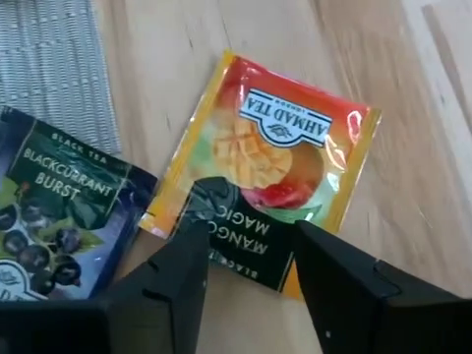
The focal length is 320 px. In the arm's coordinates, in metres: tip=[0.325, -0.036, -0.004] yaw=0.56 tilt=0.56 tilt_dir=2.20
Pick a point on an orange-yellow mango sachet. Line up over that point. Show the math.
Orange-yellow mango sachet: at (269, 177)
Where the gripper would land: (255, 232)
Error right in the picture ≈ 0.006 m
Error up in the picture ≈ 0.020 m
Picture right, in the arm's axes = (cos(yaw), sin(yaw)) = (cos(0.56), sin(0.56)) = (0.847, 0.531)
Picture up, in the arm's axes = (-sin(yaw), cos(yaw)) = (-0.531, 0.847)
Move = error right * picture right + error up * picture up = 0.006 * (0.847, 0.531) + 0.020 * (-0.531, 0.847) = (-0.006, 0.020) m
New position = tip + move = (0.325, -0.036) + (-0.006, 0.020) = (0.319, -0.016) m
Distance to move = sqrt((-0.006)^2 + 0.020^2) = 0.021 m
Lined up before the move (within 0.02 m)? 0.021 >= 0.02, so no
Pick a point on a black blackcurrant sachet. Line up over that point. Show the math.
Black blackcurrant sachet: at (34, 221)
Where the gripper would land: (255, 232)
Error right in the picture ≈ -0.080 m
Error up in the picture ≈ 0.004 m
Picture right, in the arm's axes = (cos(yaw), sin(yaw)) = (cos(0.56), sin(0.56)) = (0.847, 0.531)
Picture up, in the arm's axes = (-sin(yaw), cos(yaw)) = (-0.531, 0.847)
Move = error right * picture right + error up * picture up = -0.080 * (0.847, 0.531) + 0.004 * (-0.531, 0.847) = (-0.070, -0.039) m
New position = tip + move = (0.325, -0.036) + (-0.070, -0.039) = (0.255, -0.075) m
Distance to move = sqrt((-0.070)^2 + (-0.039)^2) = 0.080 m
Lined up before the move (within 0.02 m)? 0.080 >= 0.02, so no
